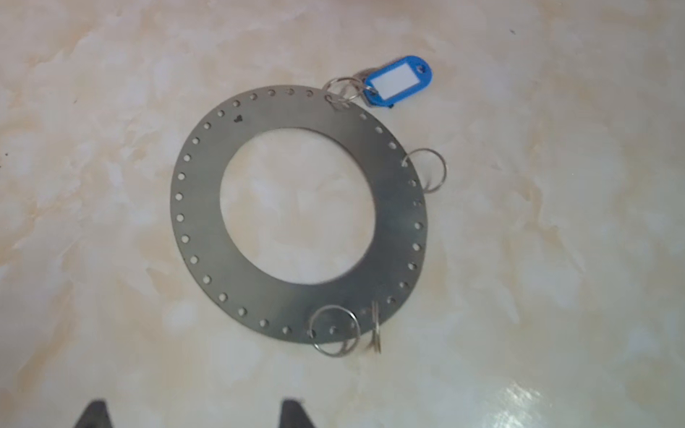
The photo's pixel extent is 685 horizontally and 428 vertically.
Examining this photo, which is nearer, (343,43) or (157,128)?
(157,128)

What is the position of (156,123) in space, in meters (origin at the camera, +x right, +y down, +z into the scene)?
(-0.107, -0.048, 0.264)

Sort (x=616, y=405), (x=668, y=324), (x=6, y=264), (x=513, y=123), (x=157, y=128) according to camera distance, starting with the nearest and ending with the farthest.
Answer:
(x=6, y=264) < (x=157, y=128) < (x=616, y=405) < (x=668, y=324) < (x=513, y=123)

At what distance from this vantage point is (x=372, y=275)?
0.899 ft

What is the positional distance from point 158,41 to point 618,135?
0.289 m

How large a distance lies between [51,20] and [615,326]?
13.98 inches

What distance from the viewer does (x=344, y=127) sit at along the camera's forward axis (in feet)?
0.989

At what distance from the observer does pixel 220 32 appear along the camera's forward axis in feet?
0.985

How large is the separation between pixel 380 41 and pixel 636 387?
215 mm

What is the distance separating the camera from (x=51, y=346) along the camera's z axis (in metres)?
0.209

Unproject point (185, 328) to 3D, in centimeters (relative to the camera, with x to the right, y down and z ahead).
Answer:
(-7.6, 5.3, 23.3)

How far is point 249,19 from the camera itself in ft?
1.020

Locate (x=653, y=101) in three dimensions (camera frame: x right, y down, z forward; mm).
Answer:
(188, -71, 379)

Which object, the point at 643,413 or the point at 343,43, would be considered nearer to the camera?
the point at 643,413

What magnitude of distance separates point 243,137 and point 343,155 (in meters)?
0.059

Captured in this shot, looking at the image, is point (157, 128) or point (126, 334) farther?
point (157, 128)

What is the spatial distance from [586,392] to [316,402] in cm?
13.1

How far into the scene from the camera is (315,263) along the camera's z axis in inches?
10.48

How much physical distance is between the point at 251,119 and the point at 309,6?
3.83 inches

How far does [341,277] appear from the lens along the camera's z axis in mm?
268

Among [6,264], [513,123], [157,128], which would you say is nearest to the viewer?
[6,264]

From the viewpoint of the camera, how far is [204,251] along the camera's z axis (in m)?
0.249

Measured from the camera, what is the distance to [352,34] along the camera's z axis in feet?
1.084
